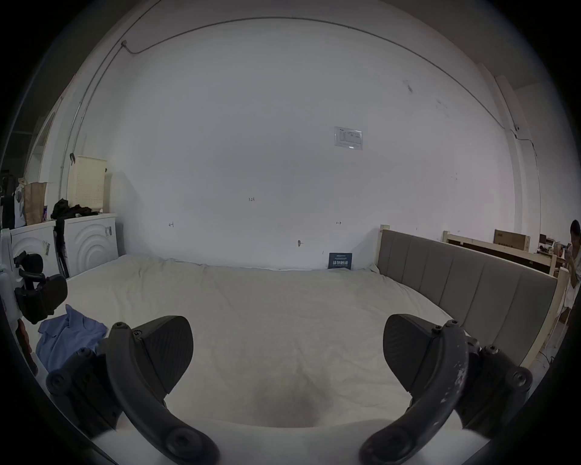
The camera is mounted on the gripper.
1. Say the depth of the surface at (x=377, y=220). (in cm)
119.8 cm
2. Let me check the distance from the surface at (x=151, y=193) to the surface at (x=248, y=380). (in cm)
144.9 cm
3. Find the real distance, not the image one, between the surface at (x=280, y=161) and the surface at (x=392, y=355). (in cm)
118.6 cm
